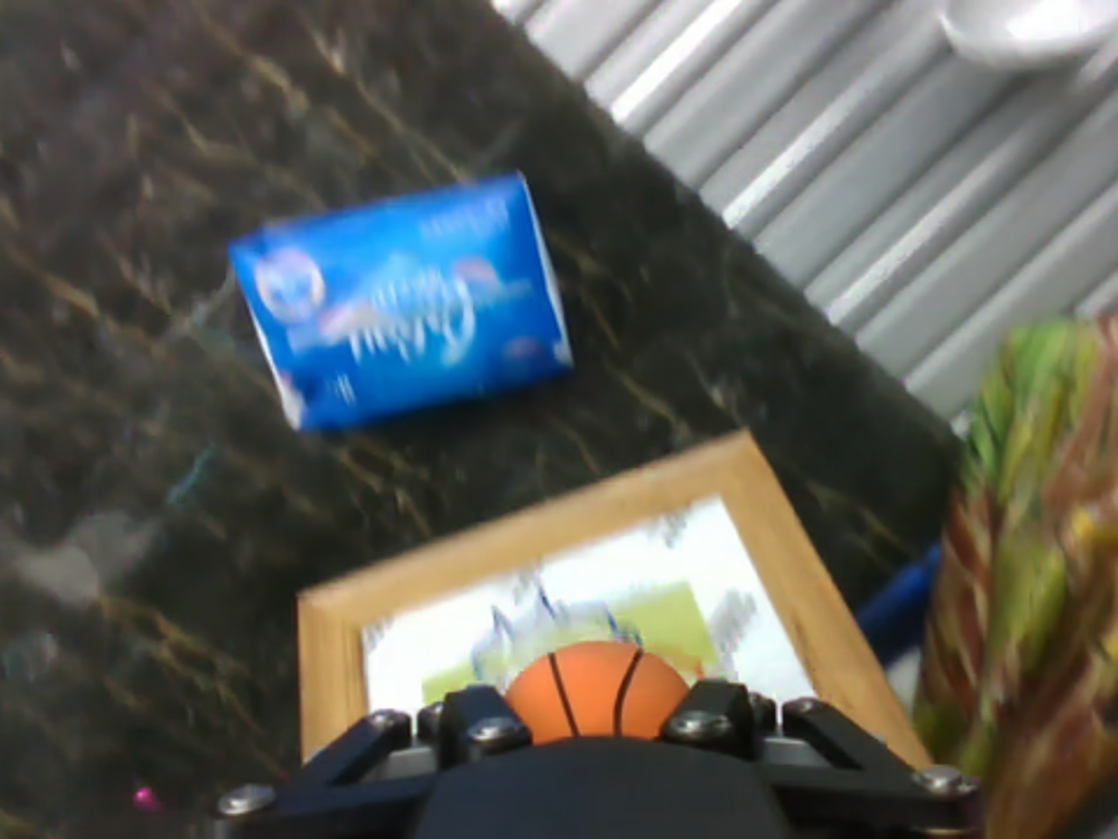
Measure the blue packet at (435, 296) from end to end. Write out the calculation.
Physical span ~ 13.6 cm
Edges: (262, 338), (550, 269)
Apparent span = sqrt((550 - 262)**2 + (338 - 269)**2) = 296 px
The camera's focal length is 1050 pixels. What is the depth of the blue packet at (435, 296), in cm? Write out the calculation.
Distance from the camera = focal length * physical span / apparent span = 1050 * 13.6 / 296 = 48.2 cm
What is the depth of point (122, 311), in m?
0.522
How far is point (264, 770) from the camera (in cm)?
59.3
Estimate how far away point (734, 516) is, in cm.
53.8
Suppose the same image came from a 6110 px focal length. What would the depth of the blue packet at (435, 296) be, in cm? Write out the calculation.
Distance from the camera = focal length * physical span / apparent span = 6110 * 13.6 / 296 = 280.7 cm
